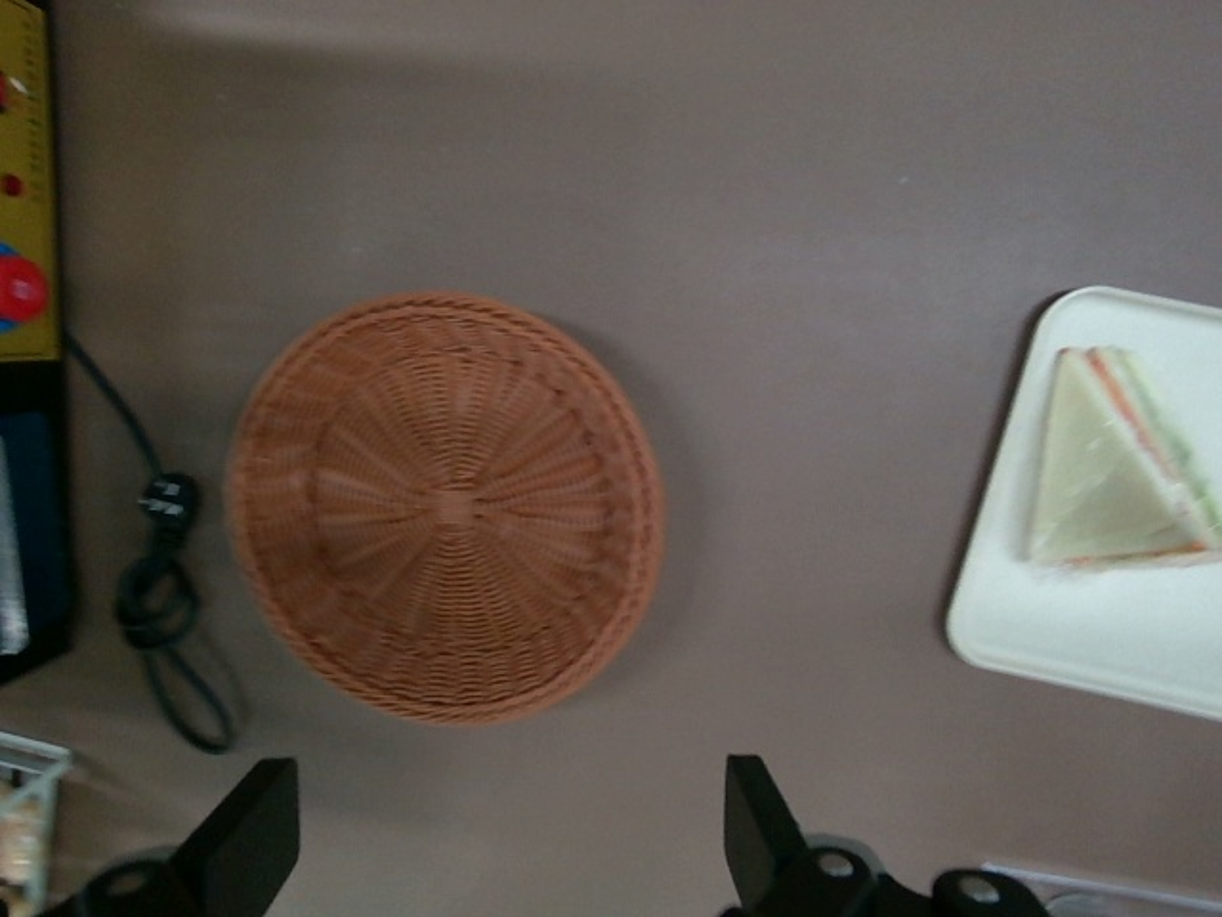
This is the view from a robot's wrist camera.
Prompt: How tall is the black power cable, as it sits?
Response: 2.9 cm

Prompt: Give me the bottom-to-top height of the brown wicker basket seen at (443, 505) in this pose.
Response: 5.8 cm

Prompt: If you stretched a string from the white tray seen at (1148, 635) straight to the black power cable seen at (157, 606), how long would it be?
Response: 73.2 cm

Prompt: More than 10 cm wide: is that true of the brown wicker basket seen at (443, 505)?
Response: yes

